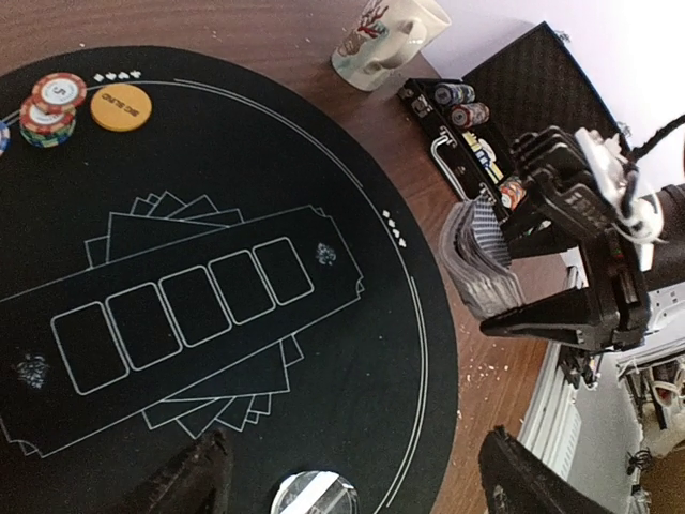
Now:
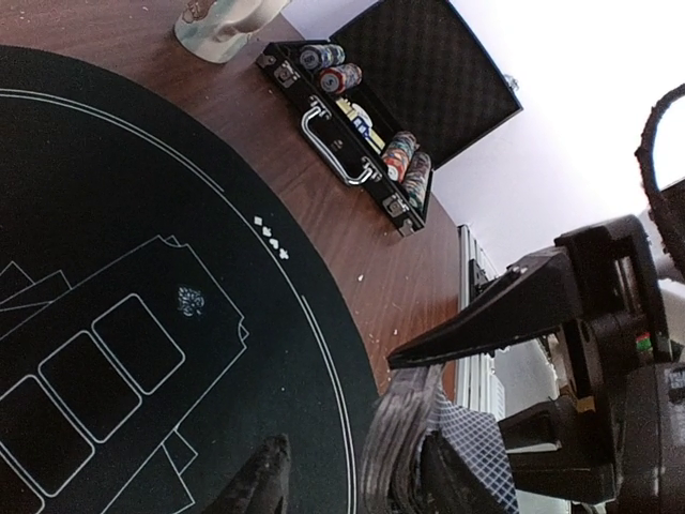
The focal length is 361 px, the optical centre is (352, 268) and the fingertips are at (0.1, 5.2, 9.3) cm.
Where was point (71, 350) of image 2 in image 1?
[234, 260]
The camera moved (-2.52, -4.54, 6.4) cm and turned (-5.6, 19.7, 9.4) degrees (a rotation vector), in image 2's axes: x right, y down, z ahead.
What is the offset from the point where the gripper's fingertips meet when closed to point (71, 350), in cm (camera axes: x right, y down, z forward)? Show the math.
Match in image 1: (234, 260)
Lens distortion: too large to triangulate
Estimated depth: about 12.9 cm
Right of the camera: about -13.1 cm
Down from the camera: about 3.8 cm
From the fingertips = (right, down, depth) - fingertips = (-13.1, 3.8, 12.9) - (0.1, 5.2, 9.3) = (-13.2, -1.4, 3.6) cm
Would closing now pinch that exact spot? no
